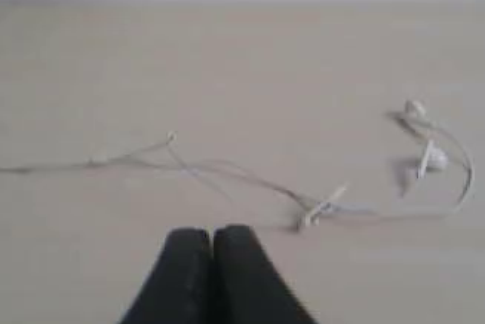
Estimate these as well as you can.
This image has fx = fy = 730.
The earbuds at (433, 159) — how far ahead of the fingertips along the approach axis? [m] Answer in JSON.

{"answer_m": 0.327}

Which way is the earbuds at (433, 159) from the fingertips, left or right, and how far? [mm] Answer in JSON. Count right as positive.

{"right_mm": 155}

